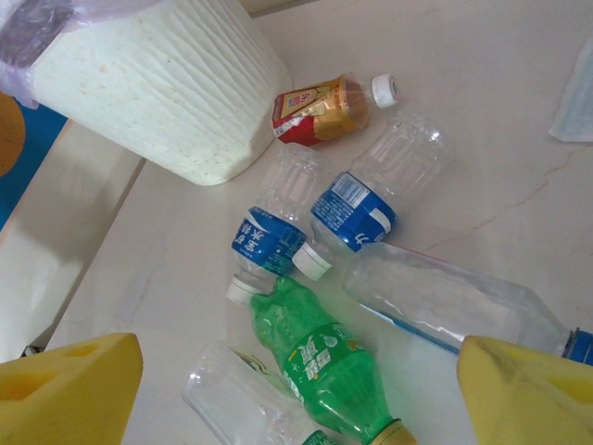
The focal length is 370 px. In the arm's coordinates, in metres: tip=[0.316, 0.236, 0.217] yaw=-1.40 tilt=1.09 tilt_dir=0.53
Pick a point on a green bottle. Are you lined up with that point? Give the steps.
Green bottle: pixel (324, 357)
Spot straight below the gripper: (468, 400)
Gap right in the image ≈ -0.077 m
Gap up in the image ≈ 0.025 m
Image right, in the arm's axes = (cos(yaw), sin(yaw)) = (cos(-1.40), sin(-1.40)) = (0.170, -0.985)
Image up, in the arm's axes = (-sin(yaw), cos(yaw)) = (0.985, 0.170)
Move = gap right * image right + gap up * image up = -0.077 * (0.170, -0.985) + 0.025 * (0.985, 0.170) = (0.012, 0.080) m
Goal = tip + move = (0.316, 0.236) + (0.012, 0.080) = (0.328, 0.316) m
Length of the move = sqrt(0.012^2 + 0.080^2) = 0.081 m
Lined up (within 0.02 m)? 0.081 >= 0.02, so no
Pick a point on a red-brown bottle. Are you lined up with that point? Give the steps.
Red-brown bottle: pixel (320, 107)
Spot straight below the gripper: (468, 400)
Gap right in the image ≈ -0.072 m
Gap up in the image ≈ 0.263 m
Image right, in the arm's axes = (cos(yaw), sin(yaw)) = (cos(-1.40), sin(-1.40)) = (0.170, -0.985)
Image up, in the arm's axes = (-sin(yaw), cos(yaw)) = (0.985, 0.170)
Move = gap right * image right + gap up * image up = -0.072 * (0.170, -0.985) + 0.263 * (0.985, 0.170) = (0.247, 0.116) m
Goal = tip + move = (0.316, 0.236) + (0.247, 0.116) = (0.563, 0.352) m
Length of the move = sqrt(0.247^2 + 0.116^2) = 0.273 m
Lined up (within 0.02 m)? 0.273 >= 0.02, so no
